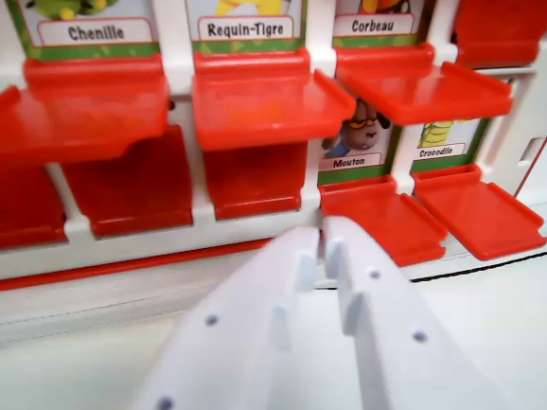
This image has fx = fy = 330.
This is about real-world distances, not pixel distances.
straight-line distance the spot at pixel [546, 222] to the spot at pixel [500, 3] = 10.5 cm
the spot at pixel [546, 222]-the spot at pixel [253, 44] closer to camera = The spot at pixel [253, 44]
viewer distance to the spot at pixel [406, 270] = 13.0 cm
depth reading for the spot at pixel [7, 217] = 8.2 cm
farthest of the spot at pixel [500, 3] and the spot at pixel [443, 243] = The spot at pixel [443, 243]
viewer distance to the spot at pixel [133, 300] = 10.9 cm
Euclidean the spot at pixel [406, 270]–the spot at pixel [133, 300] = 10.1 cm
